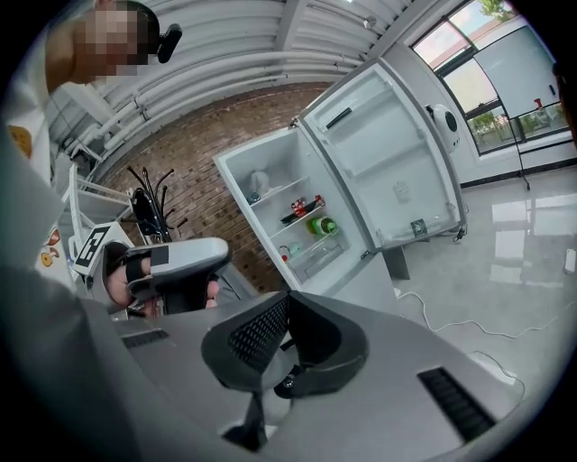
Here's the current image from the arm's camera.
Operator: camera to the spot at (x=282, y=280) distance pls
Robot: 114.2 cm.
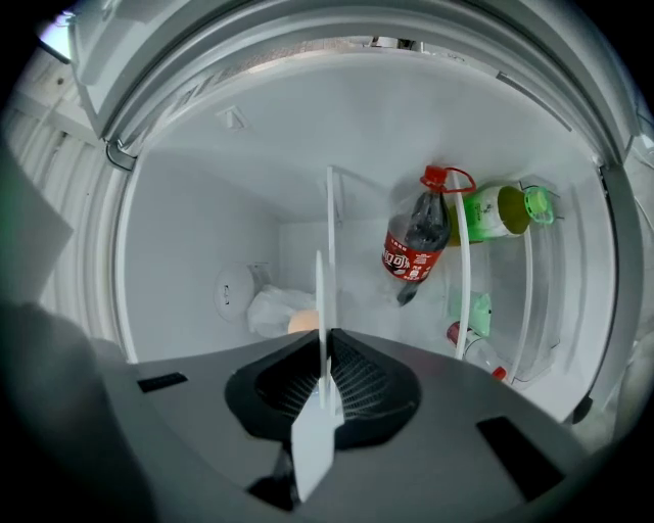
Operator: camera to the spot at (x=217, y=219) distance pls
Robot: 23.8 cm.
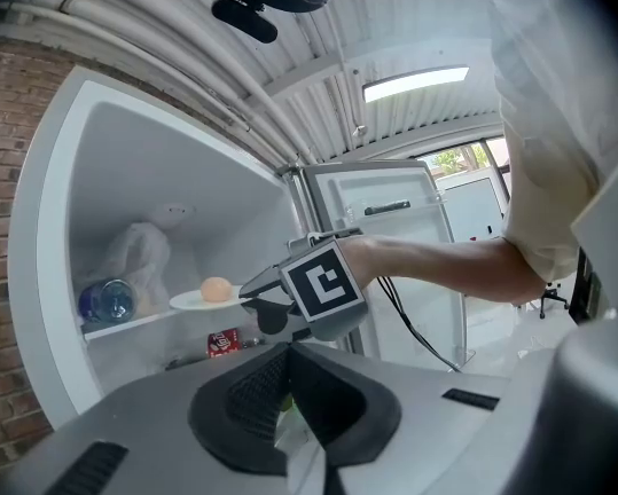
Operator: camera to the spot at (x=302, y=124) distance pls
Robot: 200.9 cm.
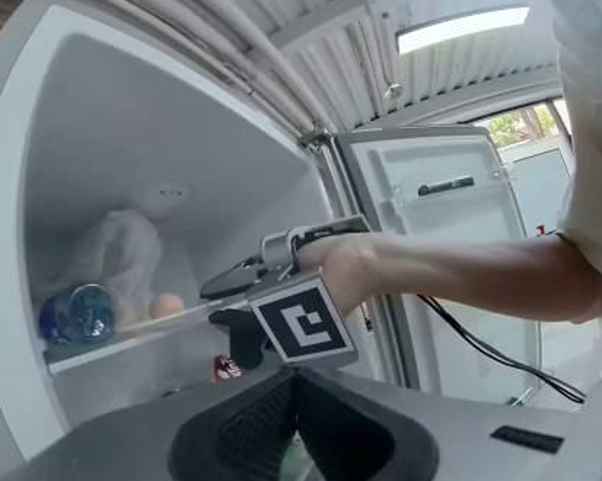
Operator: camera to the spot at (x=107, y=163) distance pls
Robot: 20.5 cm.
